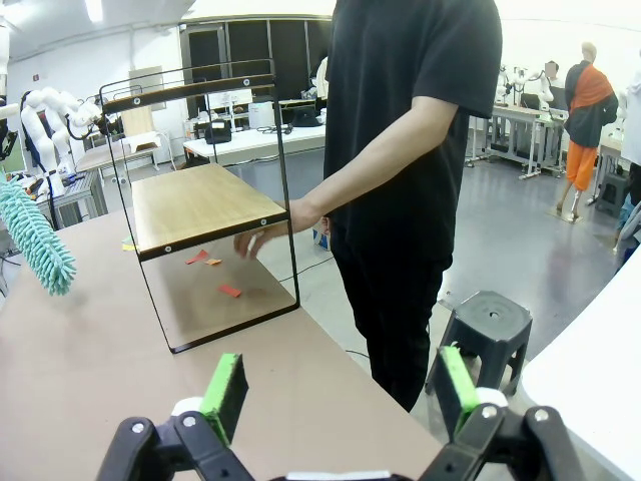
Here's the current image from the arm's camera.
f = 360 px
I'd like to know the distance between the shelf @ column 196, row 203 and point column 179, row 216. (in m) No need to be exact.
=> Around 0.05m.
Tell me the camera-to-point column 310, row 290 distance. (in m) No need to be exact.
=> Around 2.12m.
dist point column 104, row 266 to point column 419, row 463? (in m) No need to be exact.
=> Around 0.75m.
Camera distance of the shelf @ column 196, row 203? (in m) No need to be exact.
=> Around 0.54m.
